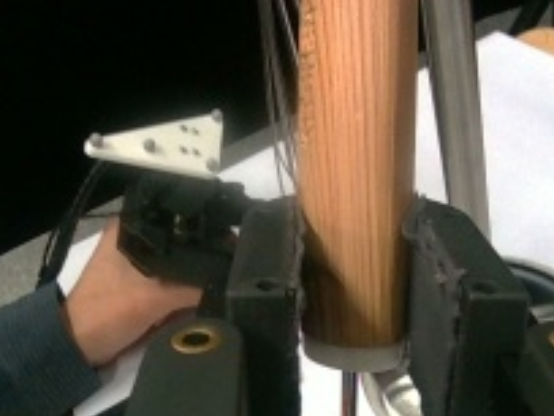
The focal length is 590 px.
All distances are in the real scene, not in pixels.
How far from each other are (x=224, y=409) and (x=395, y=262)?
0.160 ft

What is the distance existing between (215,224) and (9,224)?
1093 millimetres

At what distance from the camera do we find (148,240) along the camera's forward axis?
35.0cm

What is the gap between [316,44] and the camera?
99mm

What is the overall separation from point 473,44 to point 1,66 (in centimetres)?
112.2

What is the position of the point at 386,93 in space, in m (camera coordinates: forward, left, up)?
(0.096, -0.018, 0.019)

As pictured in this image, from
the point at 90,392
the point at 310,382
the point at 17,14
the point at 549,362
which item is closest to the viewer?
the point at 549,362

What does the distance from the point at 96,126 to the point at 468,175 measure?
115.1 cm

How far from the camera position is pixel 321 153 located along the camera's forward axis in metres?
0.10

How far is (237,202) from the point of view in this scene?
1.327ft

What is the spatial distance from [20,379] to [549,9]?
1599 millimetres

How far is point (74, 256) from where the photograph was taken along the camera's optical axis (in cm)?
53.1

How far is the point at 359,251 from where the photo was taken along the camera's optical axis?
0.10 metres

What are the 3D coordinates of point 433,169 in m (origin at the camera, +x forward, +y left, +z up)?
(0.475, -0.127, 0.030)

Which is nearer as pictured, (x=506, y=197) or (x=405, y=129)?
(x=405, y=129)

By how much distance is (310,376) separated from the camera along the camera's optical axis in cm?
36.7

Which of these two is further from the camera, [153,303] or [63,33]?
[63,33]

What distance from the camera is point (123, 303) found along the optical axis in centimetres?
37.7

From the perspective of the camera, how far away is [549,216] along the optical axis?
404 mm

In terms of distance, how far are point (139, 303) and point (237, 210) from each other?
0.290 ft

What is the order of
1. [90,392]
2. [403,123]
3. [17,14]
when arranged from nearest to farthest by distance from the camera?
1. [403,123]
2. [90,392]
3. [17,14]

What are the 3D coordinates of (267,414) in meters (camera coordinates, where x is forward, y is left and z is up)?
(0.079, 0.001, -0.028)

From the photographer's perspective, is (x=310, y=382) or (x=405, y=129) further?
(x=310, y=382)
